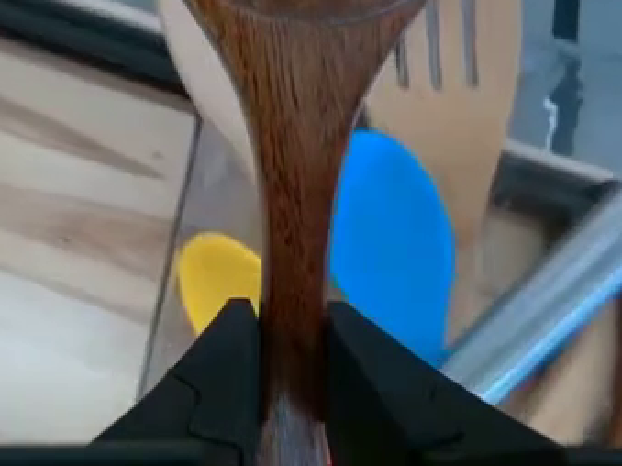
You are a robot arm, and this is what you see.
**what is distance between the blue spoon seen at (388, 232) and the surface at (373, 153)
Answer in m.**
0.026 m

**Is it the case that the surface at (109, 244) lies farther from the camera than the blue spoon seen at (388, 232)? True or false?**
True

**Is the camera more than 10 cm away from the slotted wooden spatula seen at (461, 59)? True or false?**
True

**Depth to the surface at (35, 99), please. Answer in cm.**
27.7 cm

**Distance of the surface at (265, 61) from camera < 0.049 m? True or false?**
False

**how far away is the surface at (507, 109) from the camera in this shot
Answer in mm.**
213 mm

